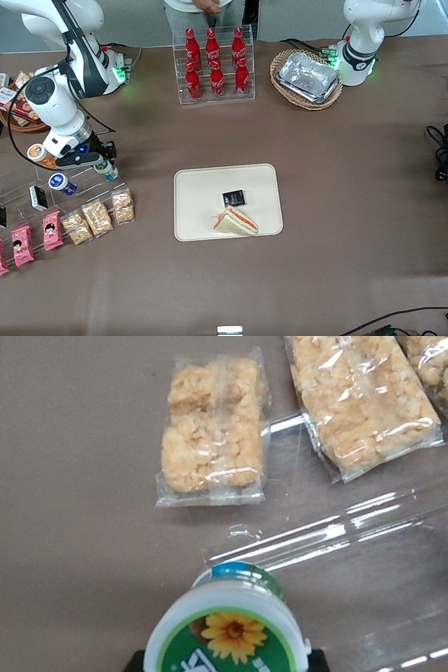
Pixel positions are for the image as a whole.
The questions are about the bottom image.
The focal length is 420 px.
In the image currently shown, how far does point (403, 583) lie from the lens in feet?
0.970

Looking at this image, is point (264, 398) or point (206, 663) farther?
point (264, 398)

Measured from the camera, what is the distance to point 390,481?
0.977 ft

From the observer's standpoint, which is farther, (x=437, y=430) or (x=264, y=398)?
(x=264, y=398)

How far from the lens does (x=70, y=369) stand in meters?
0.319

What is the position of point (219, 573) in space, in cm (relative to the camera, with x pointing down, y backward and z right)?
(2.9, -17.6, -0.2)

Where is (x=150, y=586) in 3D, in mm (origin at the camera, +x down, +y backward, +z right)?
(61, -311, -53)

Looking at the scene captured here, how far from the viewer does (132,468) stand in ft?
1.030

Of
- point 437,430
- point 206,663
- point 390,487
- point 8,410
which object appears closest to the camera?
point 206,663

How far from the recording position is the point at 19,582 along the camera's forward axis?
31.8 centimetres

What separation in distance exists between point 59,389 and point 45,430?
3.2 cm

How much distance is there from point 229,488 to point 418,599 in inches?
6.49

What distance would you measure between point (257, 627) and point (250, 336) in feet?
0.779

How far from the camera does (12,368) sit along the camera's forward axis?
1.058 feet

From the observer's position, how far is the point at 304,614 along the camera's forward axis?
0.987 ft

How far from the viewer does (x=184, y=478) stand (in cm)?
25.5

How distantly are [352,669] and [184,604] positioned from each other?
21.1 cm

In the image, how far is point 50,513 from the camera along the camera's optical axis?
0.318 meters

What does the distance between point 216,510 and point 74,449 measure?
0.113 meters

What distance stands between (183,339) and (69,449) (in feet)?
0.377

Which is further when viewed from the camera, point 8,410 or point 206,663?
point 8,410

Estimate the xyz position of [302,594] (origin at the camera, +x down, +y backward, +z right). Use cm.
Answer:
(6.6, -30.1, 5.7)

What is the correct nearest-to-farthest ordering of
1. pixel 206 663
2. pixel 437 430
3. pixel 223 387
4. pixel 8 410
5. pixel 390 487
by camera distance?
1. pixel 206 663
2. pixel 437 430
3. pixel 223 387
4. pixel 390 487
5. pixel 8 410
